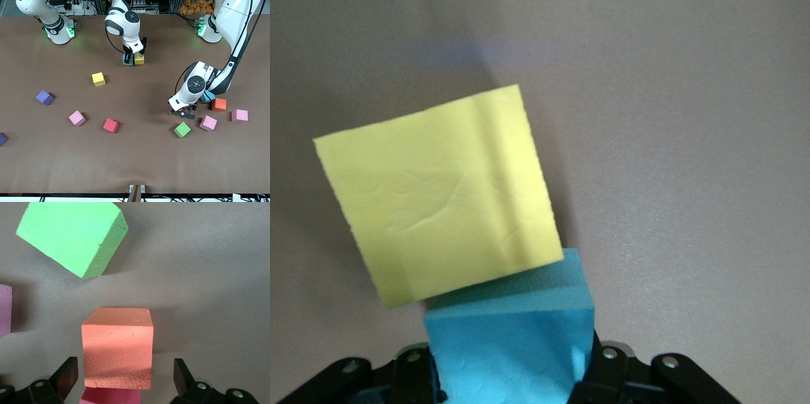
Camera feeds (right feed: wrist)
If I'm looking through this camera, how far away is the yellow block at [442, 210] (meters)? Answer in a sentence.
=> The z-distance from the camera to the yellow block at [442, 210] is 0.103 m.
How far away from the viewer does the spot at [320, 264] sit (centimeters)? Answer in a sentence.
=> The camera sees the spot at [320, 264] at a depth of 17.2 cm.
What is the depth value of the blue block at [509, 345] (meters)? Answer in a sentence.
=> Along the camera's viewing axis, the blue block at [509, 345] is 0.112 m out.
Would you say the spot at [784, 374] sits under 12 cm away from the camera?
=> No
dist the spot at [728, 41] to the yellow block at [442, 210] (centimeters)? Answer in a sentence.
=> distance from the spot at [728, 41] to the yellow block at [442, 210] is roughly 15.5 cm
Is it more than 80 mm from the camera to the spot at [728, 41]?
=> Yes
